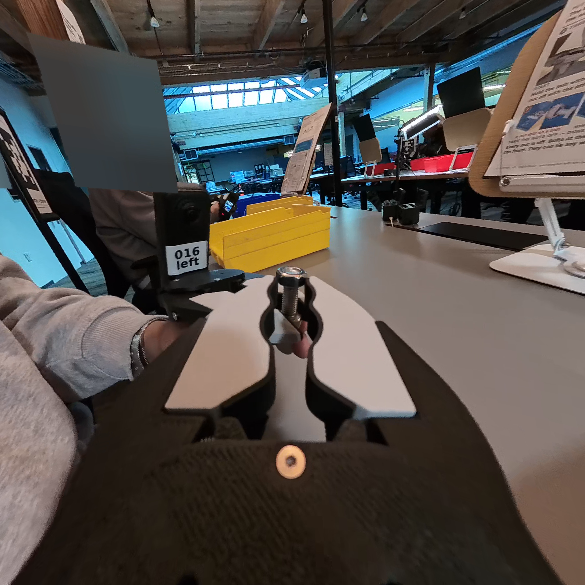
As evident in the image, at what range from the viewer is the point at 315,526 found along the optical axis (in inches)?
1.67

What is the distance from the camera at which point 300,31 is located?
495.1cm

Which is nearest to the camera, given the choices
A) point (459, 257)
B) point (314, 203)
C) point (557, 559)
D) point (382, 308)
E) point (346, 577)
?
point (346, 577)

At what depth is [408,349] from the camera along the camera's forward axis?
0.084 meters

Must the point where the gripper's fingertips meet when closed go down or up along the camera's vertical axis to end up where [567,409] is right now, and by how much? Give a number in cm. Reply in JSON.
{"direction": "down", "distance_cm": 10.0}

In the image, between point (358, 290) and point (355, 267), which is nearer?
point (358, 290)

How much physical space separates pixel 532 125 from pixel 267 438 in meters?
0.505

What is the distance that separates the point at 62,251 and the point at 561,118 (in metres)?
1.155

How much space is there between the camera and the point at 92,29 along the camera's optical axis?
3.716 meters

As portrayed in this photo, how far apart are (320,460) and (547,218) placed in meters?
0.516

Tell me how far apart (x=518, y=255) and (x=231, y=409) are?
56.7 cm

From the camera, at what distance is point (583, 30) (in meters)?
0.298

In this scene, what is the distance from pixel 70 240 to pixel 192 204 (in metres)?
5.027

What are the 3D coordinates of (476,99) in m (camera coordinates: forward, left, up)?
(1.540, -1.153, 1.213)

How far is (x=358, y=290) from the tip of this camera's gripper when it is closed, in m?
0.300

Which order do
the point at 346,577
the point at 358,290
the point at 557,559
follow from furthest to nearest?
1. the point at 358,290
2. the point at 557,559
3. the point at 346,577

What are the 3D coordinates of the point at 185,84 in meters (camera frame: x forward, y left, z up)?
(4.966, 2.167, 4.202)

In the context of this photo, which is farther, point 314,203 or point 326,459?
point 314,203

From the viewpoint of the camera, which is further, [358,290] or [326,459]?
[358,290]

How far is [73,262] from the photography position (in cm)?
399.9

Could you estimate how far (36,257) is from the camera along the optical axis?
11.054 ft

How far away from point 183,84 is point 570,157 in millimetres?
6667

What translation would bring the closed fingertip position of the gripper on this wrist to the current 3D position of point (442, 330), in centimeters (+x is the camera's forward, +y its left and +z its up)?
(15.4, -18.4, -5.3)

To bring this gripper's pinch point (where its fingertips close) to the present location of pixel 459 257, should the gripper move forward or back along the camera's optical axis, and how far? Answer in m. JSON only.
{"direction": "forward", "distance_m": 0.332}

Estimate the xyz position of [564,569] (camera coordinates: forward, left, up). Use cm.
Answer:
(12.5, -13.9, -14.1)

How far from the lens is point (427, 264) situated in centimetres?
47.2

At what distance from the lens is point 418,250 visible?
546 millimetres
